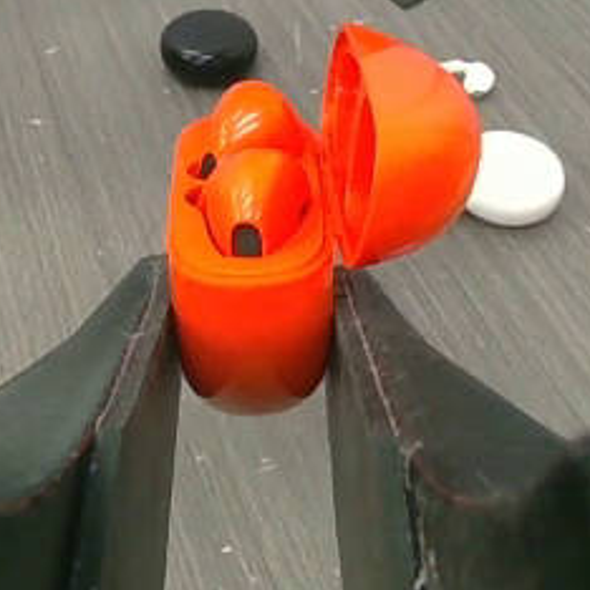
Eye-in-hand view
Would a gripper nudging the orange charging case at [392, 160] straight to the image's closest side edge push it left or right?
right
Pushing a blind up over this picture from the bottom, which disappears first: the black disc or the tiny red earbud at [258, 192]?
the tiny red earbud
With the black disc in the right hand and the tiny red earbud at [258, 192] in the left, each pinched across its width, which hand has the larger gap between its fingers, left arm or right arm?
right arm
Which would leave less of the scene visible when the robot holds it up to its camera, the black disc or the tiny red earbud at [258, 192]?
the black disc
